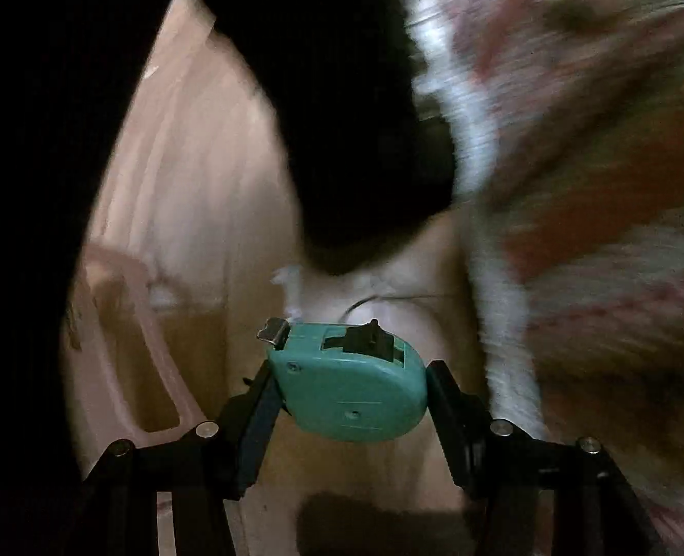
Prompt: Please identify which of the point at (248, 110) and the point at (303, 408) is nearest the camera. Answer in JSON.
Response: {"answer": "point at (303, 408)"}

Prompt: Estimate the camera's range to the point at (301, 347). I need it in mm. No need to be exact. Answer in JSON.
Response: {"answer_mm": 97}

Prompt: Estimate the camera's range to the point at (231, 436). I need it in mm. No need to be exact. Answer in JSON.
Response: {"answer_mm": 73}

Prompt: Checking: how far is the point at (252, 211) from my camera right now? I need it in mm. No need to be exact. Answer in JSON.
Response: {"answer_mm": 212}

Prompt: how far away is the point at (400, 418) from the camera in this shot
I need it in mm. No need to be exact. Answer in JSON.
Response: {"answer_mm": 97}

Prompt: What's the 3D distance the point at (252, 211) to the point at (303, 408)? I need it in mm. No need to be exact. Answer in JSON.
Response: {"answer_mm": 150}

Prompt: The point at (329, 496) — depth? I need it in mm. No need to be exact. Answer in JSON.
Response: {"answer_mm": 140}

